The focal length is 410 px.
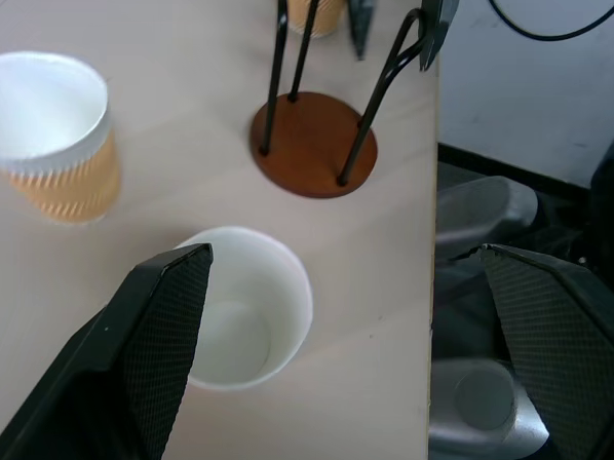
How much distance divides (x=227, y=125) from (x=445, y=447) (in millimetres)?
374

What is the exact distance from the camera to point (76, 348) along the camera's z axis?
0.061 metres

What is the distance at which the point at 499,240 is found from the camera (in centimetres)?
50.6

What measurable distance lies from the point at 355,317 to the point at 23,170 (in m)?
0.213

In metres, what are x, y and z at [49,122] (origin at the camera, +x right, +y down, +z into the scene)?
(-0.156, -0.065, 0.242)

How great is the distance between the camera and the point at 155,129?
0.317 m

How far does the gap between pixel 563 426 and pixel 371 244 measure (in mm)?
235

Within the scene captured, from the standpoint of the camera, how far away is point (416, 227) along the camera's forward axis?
320 millimetres

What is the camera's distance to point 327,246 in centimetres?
29.9

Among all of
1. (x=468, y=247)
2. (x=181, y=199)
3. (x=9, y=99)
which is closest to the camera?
(x=9, y=99)

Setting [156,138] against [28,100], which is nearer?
[28,100]

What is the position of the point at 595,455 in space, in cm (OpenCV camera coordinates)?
(4.7, 3.7, 6.6)

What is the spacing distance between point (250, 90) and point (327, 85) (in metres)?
0.072

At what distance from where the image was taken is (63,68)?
0.739ft

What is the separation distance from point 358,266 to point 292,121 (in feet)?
0.436

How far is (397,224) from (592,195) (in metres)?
0.187

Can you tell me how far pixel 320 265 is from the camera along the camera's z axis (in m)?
0.291

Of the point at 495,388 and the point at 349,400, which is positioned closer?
the point at 349,400

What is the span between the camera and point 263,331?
0.259 m

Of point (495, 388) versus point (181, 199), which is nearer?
point (181, 199)

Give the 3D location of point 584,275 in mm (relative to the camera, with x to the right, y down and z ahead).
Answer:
(52, 9, 76)

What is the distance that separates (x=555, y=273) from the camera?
0.077 m

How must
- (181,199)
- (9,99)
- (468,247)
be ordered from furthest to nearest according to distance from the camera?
(468,247) > (181,199) > (9,99)
